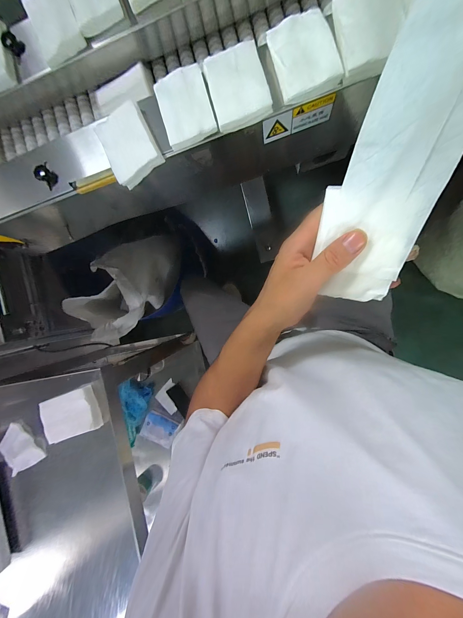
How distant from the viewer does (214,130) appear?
1.082 feet

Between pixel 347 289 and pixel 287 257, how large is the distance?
0.229 ft

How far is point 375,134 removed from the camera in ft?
0.57

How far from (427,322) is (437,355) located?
0.19 m

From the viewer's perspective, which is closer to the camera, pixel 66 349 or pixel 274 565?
pixel 274 565

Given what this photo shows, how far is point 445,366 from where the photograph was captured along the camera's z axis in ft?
4.19

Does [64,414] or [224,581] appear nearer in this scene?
[224,581]

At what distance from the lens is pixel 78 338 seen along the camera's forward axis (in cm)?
107.8

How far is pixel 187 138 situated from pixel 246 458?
15.69 inches

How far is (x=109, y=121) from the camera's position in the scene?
345 millimetres

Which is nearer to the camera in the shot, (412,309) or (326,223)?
(326,223)

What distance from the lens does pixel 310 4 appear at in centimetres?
37.8

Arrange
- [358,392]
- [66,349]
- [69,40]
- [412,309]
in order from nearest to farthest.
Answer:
[358,392]
[69,40]
[66,349]
[412,309]

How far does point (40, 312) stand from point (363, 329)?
1086mm

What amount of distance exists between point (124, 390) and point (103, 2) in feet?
3.30

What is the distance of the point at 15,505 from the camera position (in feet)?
1.45

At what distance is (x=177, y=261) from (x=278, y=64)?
2.219 feet

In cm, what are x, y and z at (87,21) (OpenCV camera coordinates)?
(-21.8, -43.5, 35.7)

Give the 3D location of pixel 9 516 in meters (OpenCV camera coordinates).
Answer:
(-0.406, 0.379, 0.431)

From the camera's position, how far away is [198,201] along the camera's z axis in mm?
1171

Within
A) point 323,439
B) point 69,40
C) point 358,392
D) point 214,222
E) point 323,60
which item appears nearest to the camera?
point 323,439

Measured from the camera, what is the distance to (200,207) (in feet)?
3.93

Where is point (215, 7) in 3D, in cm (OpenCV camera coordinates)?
(-2.8, -51.5, 40.4)
